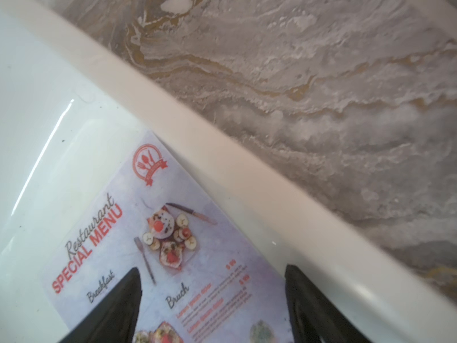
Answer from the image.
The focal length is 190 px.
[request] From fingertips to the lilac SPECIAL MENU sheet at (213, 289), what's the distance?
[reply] approx. 1.6 centimetres
